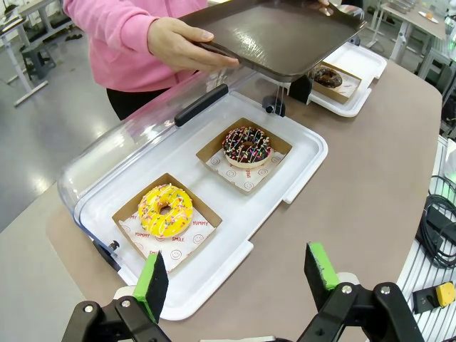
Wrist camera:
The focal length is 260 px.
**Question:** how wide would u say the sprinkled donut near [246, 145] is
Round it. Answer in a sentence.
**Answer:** I'd estimate 4 in.

